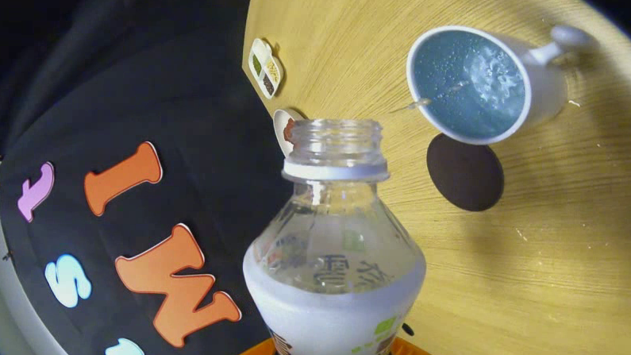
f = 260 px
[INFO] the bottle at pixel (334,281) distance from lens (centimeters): 6.5
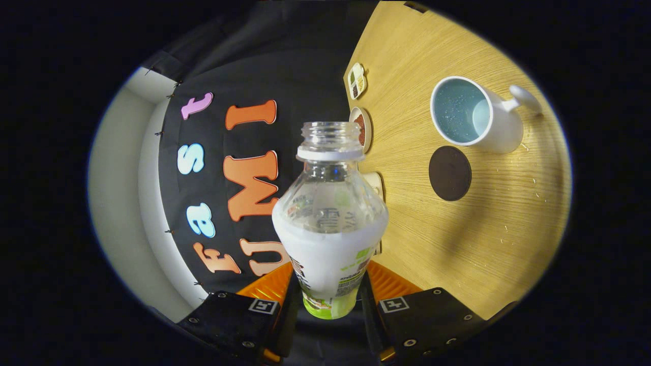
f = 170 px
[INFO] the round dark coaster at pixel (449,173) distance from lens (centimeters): 25.6
